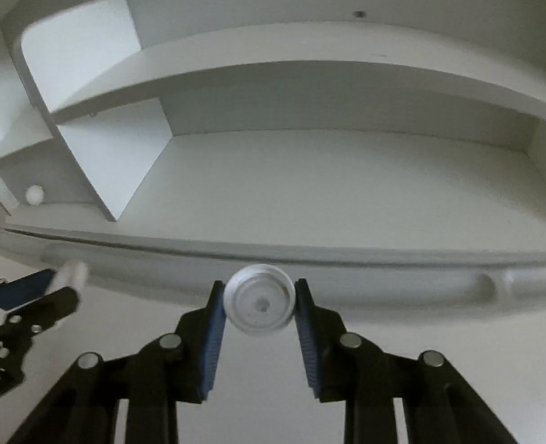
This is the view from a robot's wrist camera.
**Question:** How far from the camera would you say the round white cap at column 259, row 306 is?
**Answer:** 111 mm.

**Question:** Work out how far pixel column 451, row 268 is from the camera's viewpoint.
**Answer:** 170 mm.

**Question:** How far does the long groove at column 394, row 283 sit from pixel column 99, row 370?
**Answer:** 175 mm.

**Question:** From the camera's point of view, is pixel column 142, row 246 or the long groove at column 394, row 283 farther away?
**Answer:** Pixel column 142, row 246.

**Question:** I want to know how far pixel column 459, row 115 is from the round white cap at column 259, row 306.
**Answer:** 322 mm.

**Question:** quick check: pixel column 173, row 298 or pixel column 99, row 370 closer to cam?
**Answer:** Pixel column 99, row 370.

**Question:** How far is pixel column 225, row 105 from where the picture was taken?
**Answer:** 301 mm.

